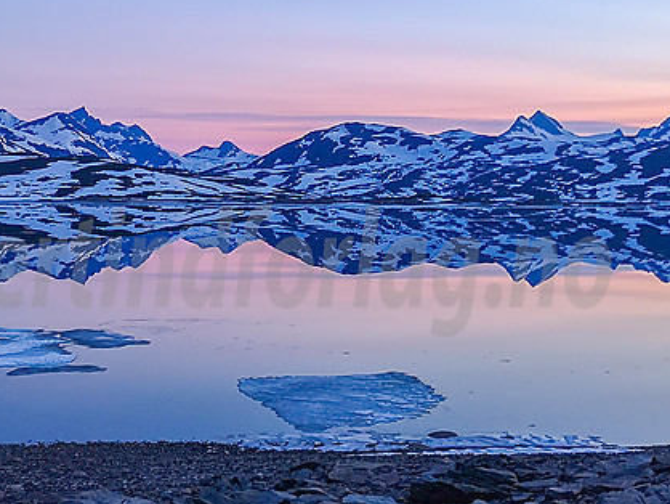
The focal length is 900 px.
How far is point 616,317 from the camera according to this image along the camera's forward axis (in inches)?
1002

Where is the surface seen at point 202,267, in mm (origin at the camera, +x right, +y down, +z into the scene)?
(-5425, 636, 36313)

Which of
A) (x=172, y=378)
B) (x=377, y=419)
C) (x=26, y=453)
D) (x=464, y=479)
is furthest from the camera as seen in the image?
(x=172, y=378)

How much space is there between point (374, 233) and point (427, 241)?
7.89m

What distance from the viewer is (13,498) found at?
9457mm

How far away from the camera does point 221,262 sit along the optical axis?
38688 millimetres

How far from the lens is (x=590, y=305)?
27.6 meters

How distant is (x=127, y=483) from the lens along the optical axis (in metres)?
10.2

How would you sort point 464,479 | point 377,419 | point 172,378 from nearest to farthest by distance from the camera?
point 464,479 < point 377,419 < point 172,378

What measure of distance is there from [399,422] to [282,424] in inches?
71.2

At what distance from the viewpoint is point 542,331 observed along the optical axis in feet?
74.8

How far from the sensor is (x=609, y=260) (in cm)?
4414

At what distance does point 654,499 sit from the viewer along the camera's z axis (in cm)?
813

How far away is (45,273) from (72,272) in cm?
122

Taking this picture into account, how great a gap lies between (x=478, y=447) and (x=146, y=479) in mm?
4937

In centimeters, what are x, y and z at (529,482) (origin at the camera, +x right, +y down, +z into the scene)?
(200, 240, 965)

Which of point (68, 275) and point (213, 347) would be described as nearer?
point (213, 347)

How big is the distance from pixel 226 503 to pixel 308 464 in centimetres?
197

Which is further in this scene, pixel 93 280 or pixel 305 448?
pixel 93 280

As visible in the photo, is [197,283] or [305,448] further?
[197,283]

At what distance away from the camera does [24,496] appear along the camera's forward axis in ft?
31.3

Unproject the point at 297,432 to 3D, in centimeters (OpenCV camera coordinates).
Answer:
(-58, 272, 1348)

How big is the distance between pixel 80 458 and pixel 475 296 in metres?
19.4
